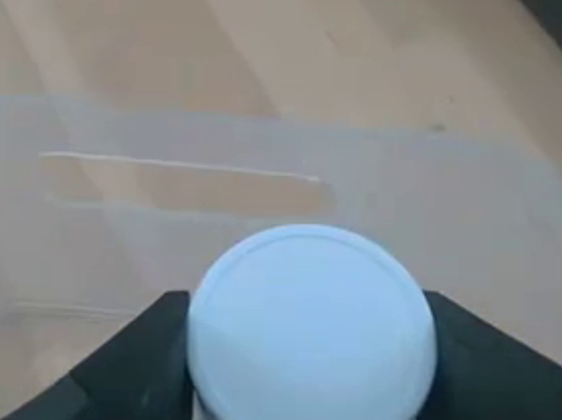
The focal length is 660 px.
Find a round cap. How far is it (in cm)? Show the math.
Pixel: (310, 324)
Endpoints: (189, 341), (433, 341)
Size in the image = 433 - 189 = 244 px
Real size ~ 3.5 cm
Depth = focal length * real size / size in the image = 660 * 3.5 / 244 = 9.5 cm
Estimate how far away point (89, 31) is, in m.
0.211
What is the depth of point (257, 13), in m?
0.217
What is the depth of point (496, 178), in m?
0.197
